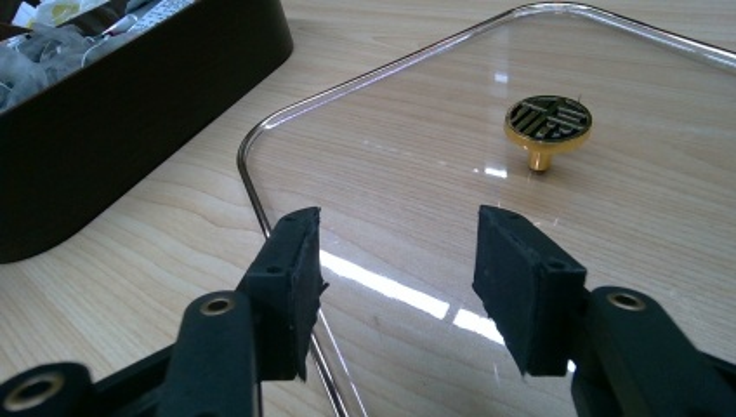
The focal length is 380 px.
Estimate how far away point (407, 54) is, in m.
0.26
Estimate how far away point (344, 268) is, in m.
0.16
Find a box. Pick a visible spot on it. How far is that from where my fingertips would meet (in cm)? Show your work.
Where the fingertips would meet: at (397, 230), depth ≈ 11.2 cm
Box: at (131, 112), depth ≈ 20.1 cm
Ahead = object depth - fingertip depth = 20.1 - 11.2 = 8.9 cm
Right of the fingertips ≈ -13.6 cm
Down from the fingertips ≈ -5.8 cm
Straight-line distance = sqrt(ahead^2 + right^2 + down^2) = sqrt(8.9^2 + (-13.6)^2 + (-5.8)^2) = 17.3 cm
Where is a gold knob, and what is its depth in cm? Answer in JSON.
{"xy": [549, 122], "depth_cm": 15.2}
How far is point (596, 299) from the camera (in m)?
0.07
